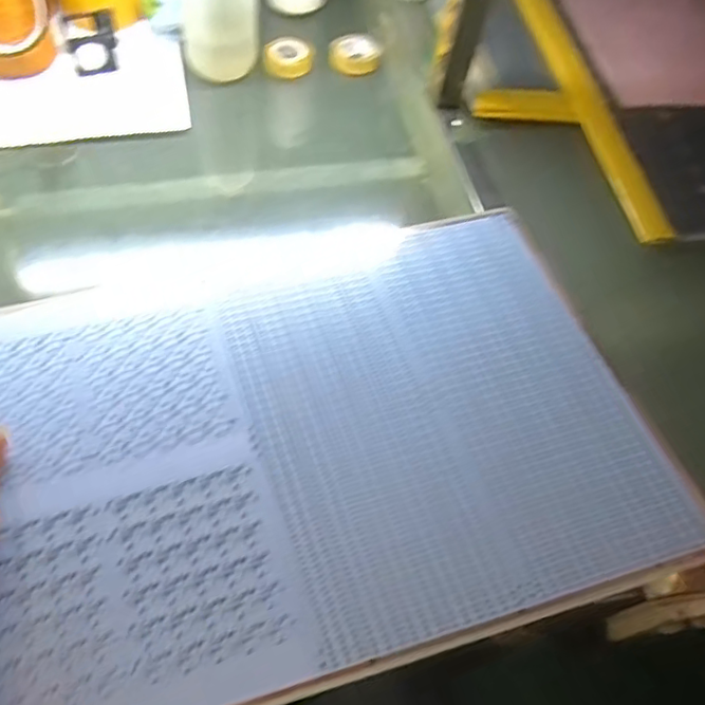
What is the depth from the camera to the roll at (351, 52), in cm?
66.5
